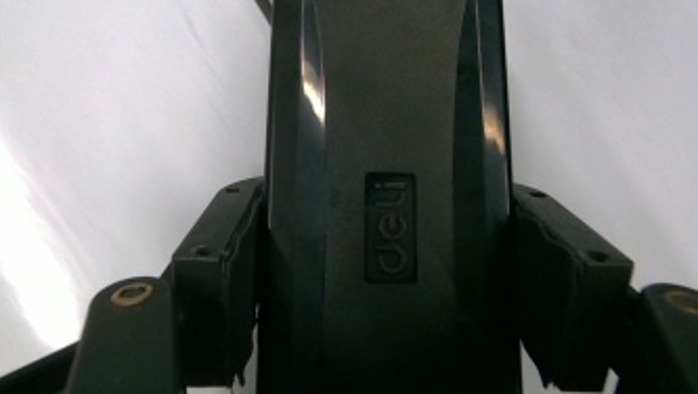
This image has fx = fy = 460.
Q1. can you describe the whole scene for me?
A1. a black object marked deli sits between two black gripper fingers, one on each side. behind it is a plain, pale surface with some glare on the left.

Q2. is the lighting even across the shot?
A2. no, there's a bright glare on the white surface at the left edge, while the dark parts are quite shadowy.

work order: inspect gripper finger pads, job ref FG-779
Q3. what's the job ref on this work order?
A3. the job ref is FG-779.

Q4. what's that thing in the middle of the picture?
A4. it's a long black object with glossy sides and a deli logo, possibly a stapler.

Q5. I'm wondering how far the point at pixel (x=388, y=187) is from the point at (x=139, y=95). I need it in inches. Leave out the unit.
A5. 2.9

